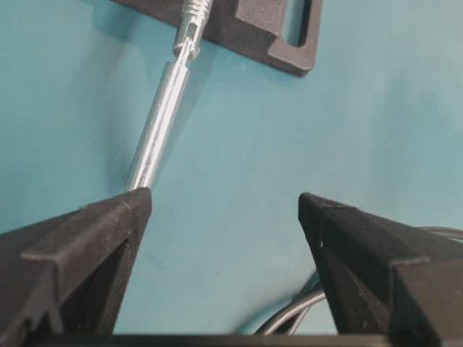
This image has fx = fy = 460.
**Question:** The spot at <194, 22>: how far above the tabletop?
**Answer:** 44mm

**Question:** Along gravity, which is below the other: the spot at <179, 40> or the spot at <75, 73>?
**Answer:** the spot at <75, 73>

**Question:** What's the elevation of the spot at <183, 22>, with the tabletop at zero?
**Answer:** 40mm

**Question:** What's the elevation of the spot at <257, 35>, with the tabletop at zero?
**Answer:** 19mm

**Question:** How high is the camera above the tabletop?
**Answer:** 211mm

